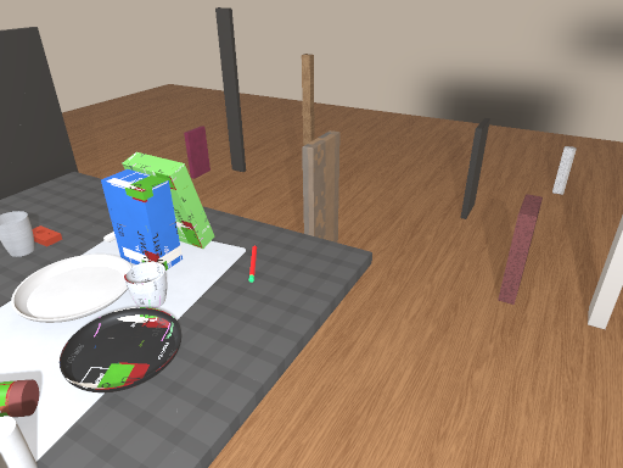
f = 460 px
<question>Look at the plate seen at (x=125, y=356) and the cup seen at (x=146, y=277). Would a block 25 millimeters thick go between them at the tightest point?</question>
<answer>no</answer>
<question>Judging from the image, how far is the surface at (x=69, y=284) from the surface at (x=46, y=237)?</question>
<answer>194 millimeters</answer>
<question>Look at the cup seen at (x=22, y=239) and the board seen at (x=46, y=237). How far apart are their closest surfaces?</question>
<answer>9 millimeters</answer>
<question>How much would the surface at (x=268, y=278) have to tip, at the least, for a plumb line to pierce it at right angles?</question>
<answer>0 deg</answer>
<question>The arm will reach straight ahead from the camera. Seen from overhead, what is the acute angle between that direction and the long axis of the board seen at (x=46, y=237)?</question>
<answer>59 deg</answer>
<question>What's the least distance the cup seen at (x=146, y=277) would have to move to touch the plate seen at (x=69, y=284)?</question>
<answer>14 millimeters</answer>
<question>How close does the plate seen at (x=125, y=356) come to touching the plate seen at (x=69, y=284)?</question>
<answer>24 millimeters</answer>
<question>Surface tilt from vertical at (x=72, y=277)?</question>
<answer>90 deg</answer>
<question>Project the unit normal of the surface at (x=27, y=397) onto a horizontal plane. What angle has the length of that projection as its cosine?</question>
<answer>1 deg</answer>
